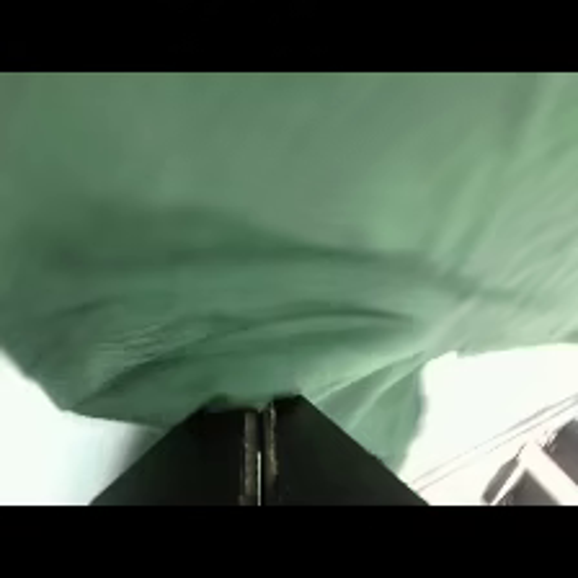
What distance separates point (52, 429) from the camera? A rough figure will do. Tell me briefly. 166 millimetres from the camera.
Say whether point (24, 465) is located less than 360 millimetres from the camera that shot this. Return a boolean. True
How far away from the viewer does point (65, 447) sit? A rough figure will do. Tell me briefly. Roughly 174 millimetres from the viewpoint.
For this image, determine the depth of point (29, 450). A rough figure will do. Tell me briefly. 165 millimetres or so.
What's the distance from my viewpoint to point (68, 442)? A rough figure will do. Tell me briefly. Close to 173 millimetres.
